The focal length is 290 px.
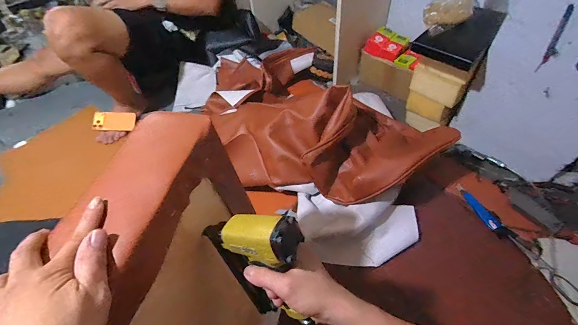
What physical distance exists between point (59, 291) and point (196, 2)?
45.74 inches

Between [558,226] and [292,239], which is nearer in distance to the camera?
[292,239]

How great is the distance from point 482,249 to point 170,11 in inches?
50.89

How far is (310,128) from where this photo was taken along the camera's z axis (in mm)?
839

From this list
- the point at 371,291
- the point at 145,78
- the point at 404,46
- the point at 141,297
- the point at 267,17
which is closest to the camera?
the point at 141,297

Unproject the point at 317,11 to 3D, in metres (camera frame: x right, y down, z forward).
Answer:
(0.122, -0.638, 1.243)

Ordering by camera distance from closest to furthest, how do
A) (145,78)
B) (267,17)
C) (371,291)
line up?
(371,291) < (145,78) < (267,17)

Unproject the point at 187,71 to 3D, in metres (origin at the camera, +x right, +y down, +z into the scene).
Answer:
(-0.432, -0.390, 1.254)

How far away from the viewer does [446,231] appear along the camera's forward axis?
0.818 metres

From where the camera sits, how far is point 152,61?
3.827 feet

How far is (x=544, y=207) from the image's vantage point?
33.14 inches

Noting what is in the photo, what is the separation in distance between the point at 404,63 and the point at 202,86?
82.2 cm

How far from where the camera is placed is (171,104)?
124.0cm

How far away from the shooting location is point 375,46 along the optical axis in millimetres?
1093

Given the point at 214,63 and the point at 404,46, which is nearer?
the point at 404,46

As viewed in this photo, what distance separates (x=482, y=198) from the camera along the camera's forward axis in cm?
85.9

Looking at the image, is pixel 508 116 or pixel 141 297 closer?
pixel 141 297

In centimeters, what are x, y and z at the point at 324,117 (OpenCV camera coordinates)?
(10.0, -12.6, 82.4)

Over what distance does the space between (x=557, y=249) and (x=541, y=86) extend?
1.377 feet

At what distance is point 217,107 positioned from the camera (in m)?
1.074

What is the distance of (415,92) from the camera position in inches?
37.33

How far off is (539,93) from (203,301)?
35.89 inches

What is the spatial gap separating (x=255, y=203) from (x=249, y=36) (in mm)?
720
